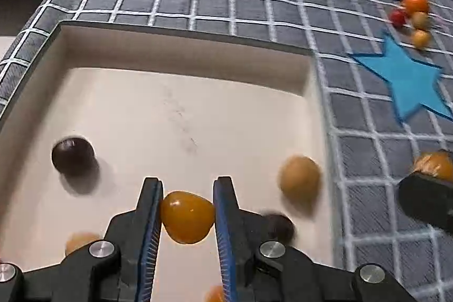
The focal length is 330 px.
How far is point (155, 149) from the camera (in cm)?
21.5
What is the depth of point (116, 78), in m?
0.25
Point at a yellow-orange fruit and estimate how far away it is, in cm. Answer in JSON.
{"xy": [188, 216], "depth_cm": 11.1}
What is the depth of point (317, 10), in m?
0.33
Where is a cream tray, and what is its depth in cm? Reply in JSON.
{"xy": [185, 54], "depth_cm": 25.5}
